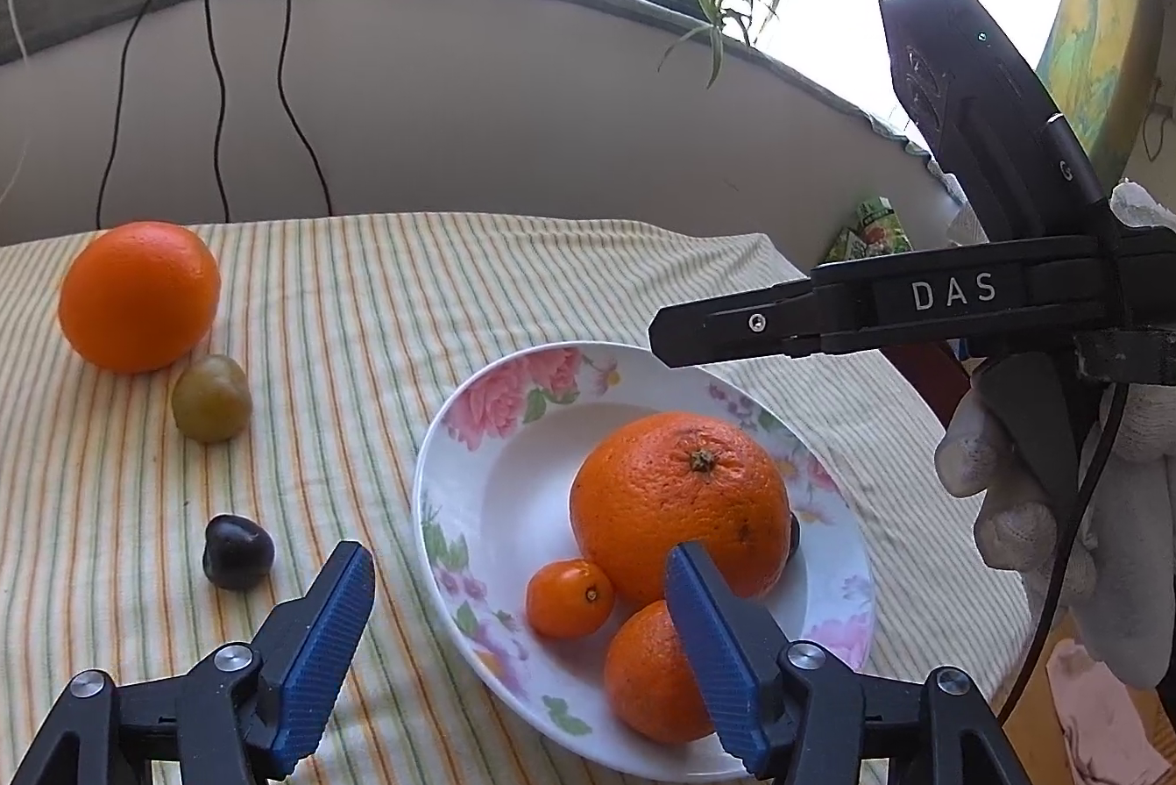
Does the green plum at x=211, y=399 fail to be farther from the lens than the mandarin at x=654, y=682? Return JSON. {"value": "no"}
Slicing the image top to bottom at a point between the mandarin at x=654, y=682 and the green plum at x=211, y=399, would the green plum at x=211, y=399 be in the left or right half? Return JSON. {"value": "left"}
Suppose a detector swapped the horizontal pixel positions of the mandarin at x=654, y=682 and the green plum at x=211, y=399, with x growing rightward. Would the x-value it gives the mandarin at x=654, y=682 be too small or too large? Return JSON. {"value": "too small"}
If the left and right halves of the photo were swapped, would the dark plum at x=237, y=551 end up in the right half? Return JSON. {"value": "yes"}
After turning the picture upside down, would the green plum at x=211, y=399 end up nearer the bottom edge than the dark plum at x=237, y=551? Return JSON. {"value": "yes"}
